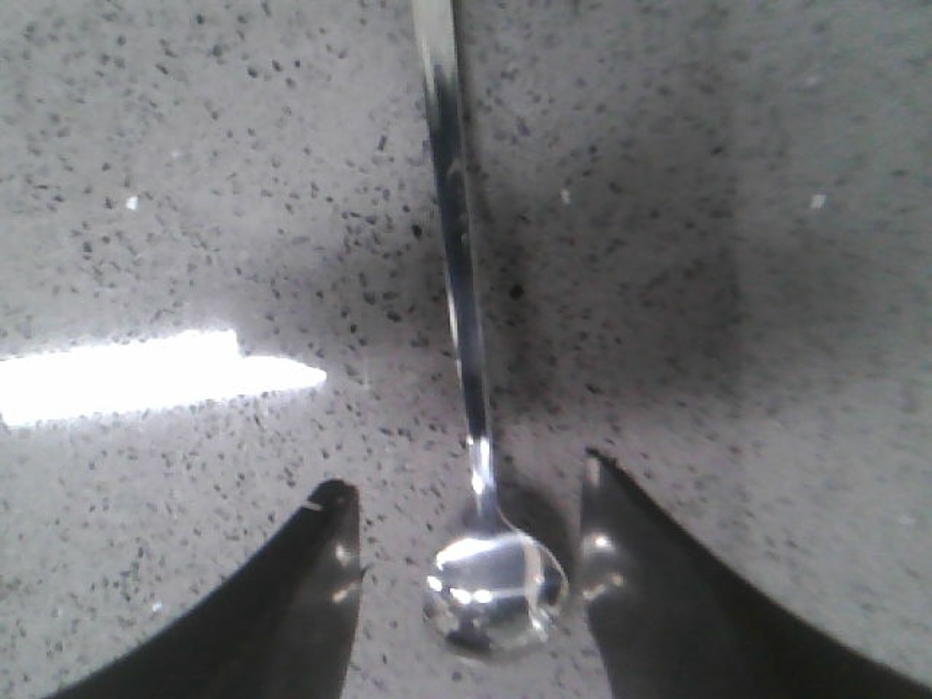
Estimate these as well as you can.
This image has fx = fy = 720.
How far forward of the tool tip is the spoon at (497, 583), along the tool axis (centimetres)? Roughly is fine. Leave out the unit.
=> 5
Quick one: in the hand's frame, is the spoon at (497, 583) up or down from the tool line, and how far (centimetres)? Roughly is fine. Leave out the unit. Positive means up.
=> -5
